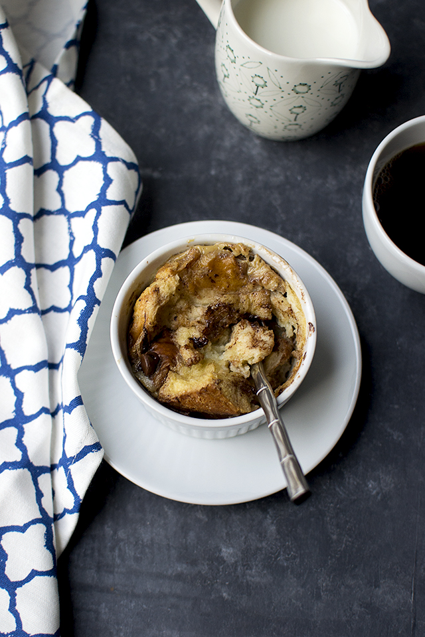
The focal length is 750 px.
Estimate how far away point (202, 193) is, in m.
0.472
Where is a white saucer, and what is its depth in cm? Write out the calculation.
Position in the image: (242, 452)
Opposite edges: (104, 448), (357, 336)
Span in the image = sqrt((357 - 104)^2 + (448 - 336)^2) = 277 px
Real span: about 15.0 cm
Depth = focal length * real span / span in the image = 750 * 15.0 / 277 = 40.6 cm
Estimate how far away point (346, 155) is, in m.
0.480
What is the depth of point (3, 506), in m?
0.404
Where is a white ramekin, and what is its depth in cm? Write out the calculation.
Position in the image: (126, 317)
Opposite edges: (148, 255), (257, 424)
Span in the image = sqrt((257 - 148)^2 + (424 - 255)^2) = 201 px
Real span: about 10.2 cm
Depth = focal length * real span / span in the image = 750 * 10.2 / 201 = 38.1 cm
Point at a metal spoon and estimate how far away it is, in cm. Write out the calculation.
Position in the image: (280, 436)
Opposite edges: (255, 363), (301, 500)
Span in the image = sqrt((301 - 255)^2 + (500 - 363)^2) = 145 px
Real span: about 6.6 cm
Depth = focal length * real span / span in the image = 750 * 6.6 / 145 = 34.1 cm
